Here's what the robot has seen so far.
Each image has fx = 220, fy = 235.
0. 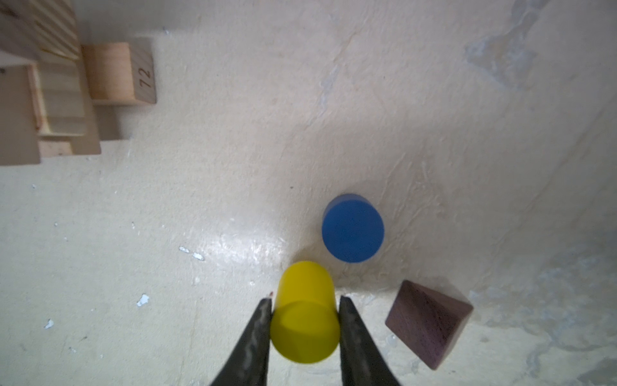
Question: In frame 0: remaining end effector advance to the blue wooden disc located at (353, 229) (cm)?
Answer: 2.4

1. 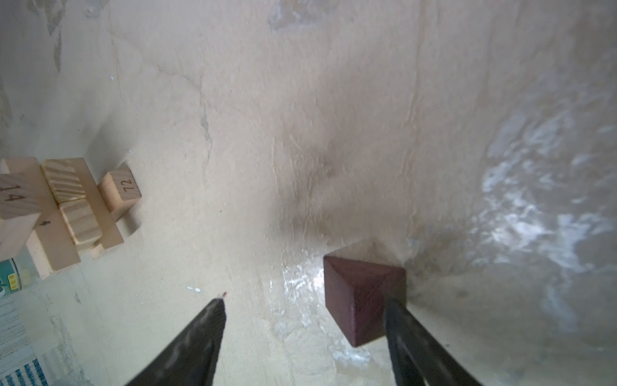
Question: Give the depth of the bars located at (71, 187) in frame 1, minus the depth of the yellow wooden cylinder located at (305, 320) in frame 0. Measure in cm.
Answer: 6.7

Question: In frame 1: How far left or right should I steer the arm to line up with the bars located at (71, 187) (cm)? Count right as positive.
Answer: -16.3

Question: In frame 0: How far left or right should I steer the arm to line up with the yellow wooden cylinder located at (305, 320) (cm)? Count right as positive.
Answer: +0.1

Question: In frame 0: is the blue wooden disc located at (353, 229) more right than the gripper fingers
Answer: yes

